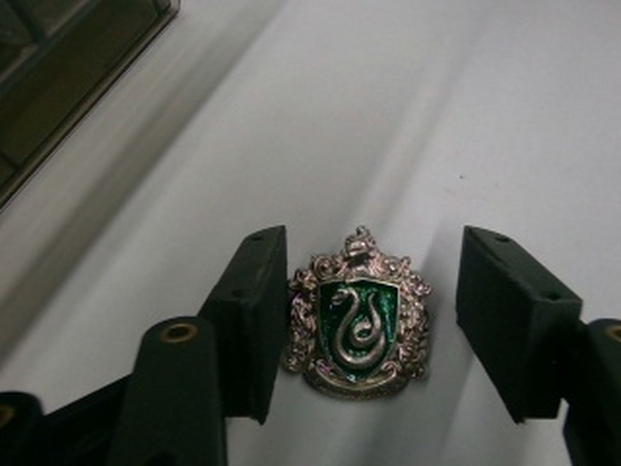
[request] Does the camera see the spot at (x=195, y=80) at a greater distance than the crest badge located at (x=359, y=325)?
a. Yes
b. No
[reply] a
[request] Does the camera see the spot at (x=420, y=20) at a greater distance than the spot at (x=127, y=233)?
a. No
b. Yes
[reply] b
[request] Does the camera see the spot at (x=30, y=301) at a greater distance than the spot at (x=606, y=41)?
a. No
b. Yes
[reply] a
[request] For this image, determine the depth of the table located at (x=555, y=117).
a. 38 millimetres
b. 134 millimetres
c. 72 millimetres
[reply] b
